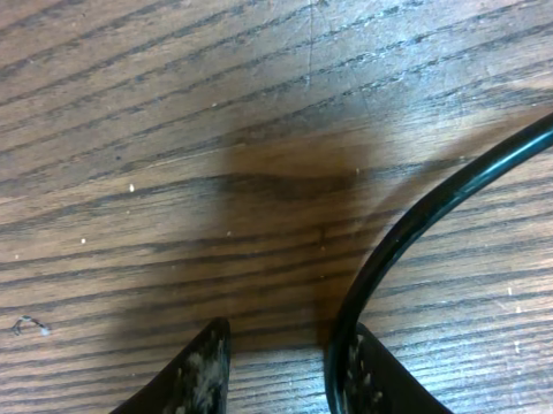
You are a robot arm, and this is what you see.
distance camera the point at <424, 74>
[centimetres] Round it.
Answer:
I'd estimate 8 cm.
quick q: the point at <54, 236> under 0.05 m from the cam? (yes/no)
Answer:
no
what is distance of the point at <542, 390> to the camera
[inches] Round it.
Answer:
Depth: 4 in.
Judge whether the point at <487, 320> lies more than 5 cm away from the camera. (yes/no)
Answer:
yes
